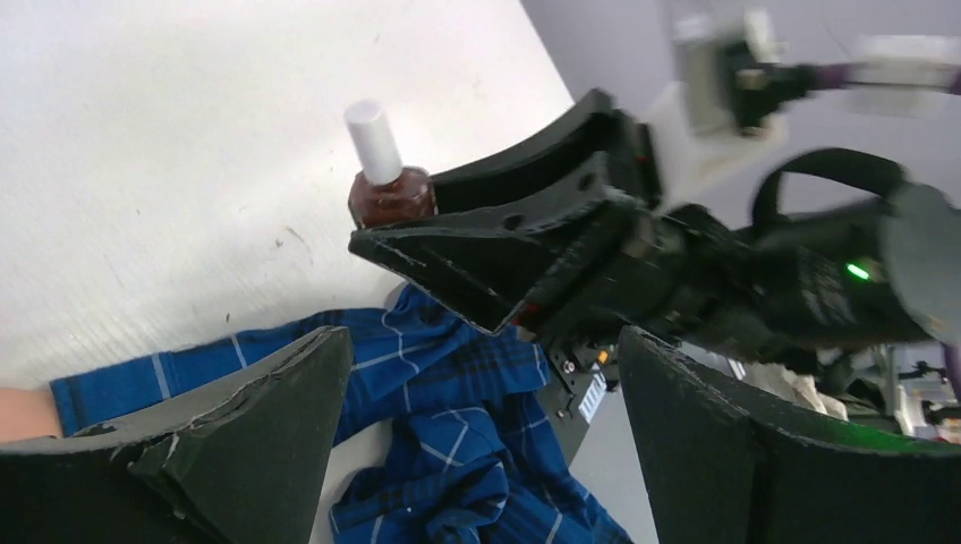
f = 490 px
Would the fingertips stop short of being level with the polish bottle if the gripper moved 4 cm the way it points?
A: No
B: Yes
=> B: Yes
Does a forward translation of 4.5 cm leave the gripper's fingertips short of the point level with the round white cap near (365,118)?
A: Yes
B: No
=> A: Yes
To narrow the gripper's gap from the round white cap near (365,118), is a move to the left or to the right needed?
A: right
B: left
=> B: left
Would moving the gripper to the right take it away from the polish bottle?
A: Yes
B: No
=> A: Yes
